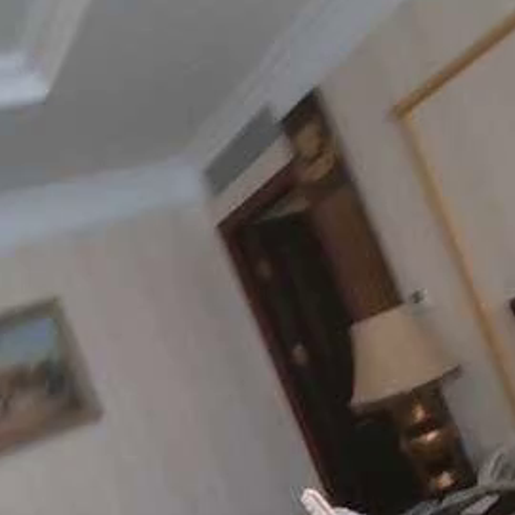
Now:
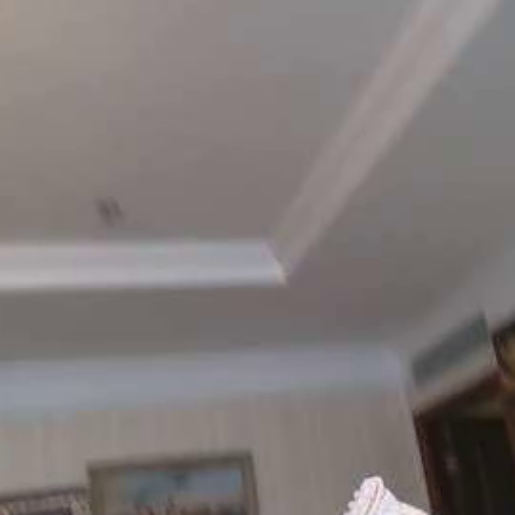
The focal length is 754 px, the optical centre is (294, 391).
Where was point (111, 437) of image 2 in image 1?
out of view
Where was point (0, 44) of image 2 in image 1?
out of view
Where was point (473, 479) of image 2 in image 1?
[289, 280]
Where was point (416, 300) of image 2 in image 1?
[196, 101]
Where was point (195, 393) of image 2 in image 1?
out of view
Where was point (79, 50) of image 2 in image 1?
out of view
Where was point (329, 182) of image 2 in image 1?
out of view
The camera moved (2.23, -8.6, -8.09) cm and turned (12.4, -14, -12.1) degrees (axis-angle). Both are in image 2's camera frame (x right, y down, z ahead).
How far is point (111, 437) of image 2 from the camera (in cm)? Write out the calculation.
Same point in image 1: out of view, so can't triangulate
Depth ≈ 359.5 cm
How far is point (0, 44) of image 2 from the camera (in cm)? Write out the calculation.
Same point in image 1: out of view, so can't triangulate
Depth ≈ 169.4 cm
